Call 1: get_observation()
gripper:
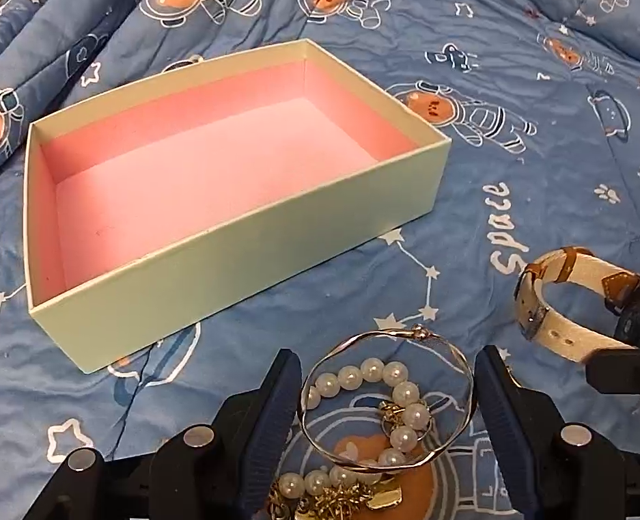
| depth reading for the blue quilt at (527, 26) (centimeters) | 41 |
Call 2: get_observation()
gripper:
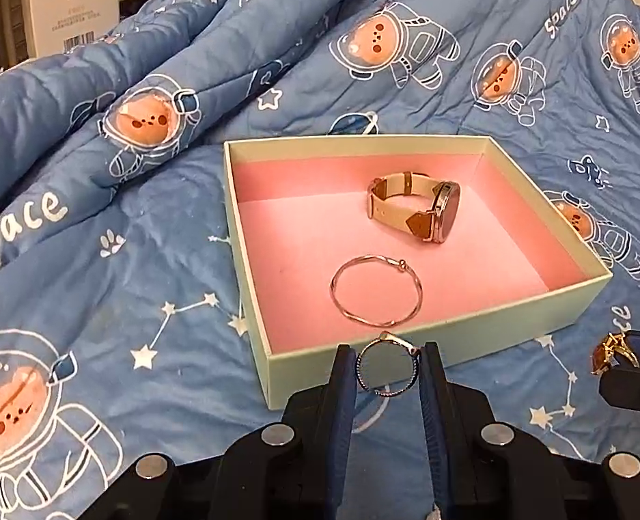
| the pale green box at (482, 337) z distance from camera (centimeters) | 19 |
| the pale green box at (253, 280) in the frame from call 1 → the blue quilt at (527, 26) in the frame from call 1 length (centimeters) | 46 |
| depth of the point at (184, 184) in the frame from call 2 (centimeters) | 28 |
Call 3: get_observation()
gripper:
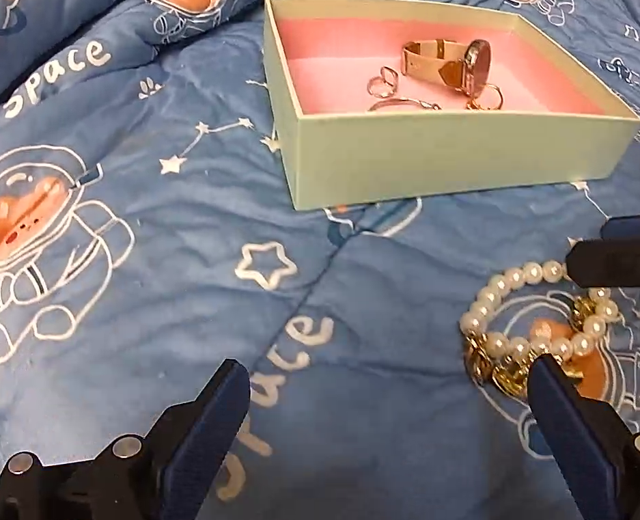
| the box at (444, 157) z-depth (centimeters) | 17 |
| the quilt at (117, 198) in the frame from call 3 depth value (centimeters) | 17 |
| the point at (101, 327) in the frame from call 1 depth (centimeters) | 15 |
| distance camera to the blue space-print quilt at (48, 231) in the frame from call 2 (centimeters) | 20 |
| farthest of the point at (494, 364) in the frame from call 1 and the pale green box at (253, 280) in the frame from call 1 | pale green box at (253, 280) in the frame from call 1 |
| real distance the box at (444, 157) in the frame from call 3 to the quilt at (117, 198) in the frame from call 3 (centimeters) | 15 |
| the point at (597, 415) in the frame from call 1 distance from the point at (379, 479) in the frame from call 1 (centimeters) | 10 |
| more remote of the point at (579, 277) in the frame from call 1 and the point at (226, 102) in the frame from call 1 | point at (226, 102) in the frame from call 1 |
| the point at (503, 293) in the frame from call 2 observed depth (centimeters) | 25 |
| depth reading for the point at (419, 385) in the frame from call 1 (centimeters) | 16 |
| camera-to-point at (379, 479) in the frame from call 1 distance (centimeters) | 13 |
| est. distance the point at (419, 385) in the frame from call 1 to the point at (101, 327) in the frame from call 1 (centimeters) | 13 |
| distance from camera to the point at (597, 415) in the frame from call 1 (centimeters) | 15 |
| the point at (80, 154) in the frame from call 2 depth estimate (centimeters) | 23 |
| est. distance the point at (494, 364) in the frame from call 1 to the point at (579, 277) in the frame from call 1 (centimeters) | 9 |
